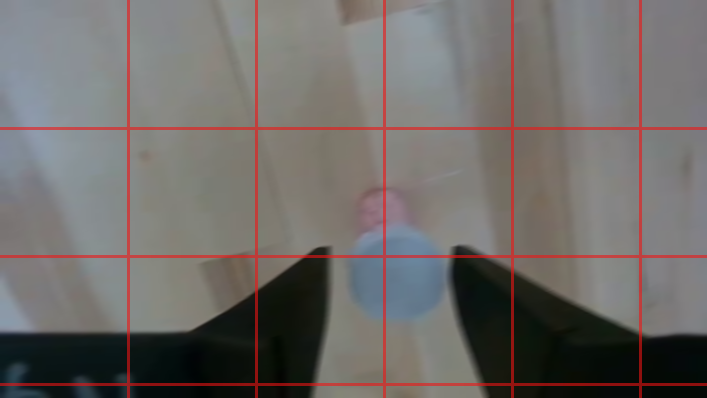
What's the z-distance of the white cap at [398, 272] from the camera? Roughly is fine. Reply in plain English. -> Maybe 10 centimetres.
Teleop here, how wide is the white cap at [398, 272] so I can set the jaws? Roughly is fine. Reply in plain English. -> Roughly 3 centimetres.
